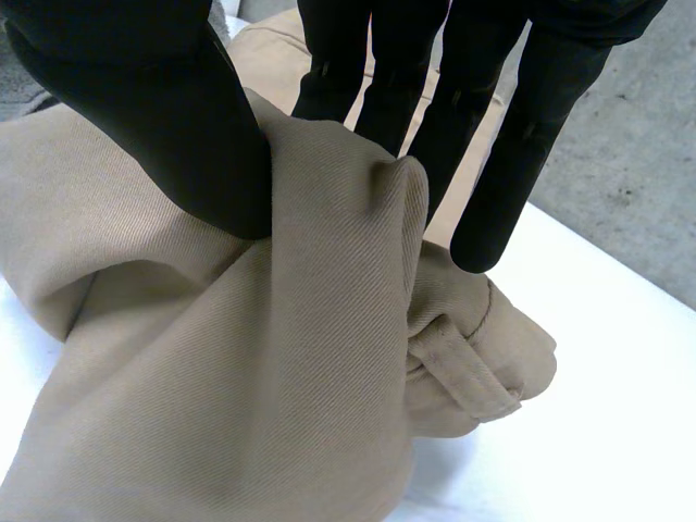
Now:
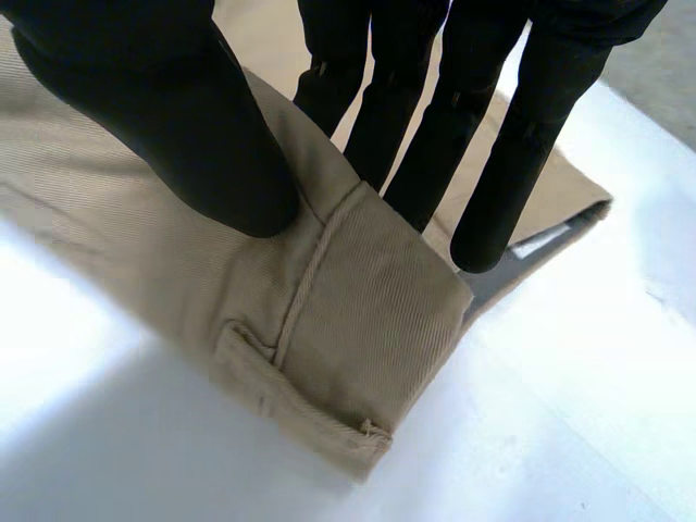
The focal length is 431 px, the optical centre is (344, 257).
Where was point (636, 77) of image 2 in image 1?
[660, 266]
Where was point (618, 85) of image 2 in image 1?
[641, 272]
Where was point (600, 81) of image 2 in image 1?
[621, 267]
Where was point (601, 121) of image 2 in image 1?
[635, 316]
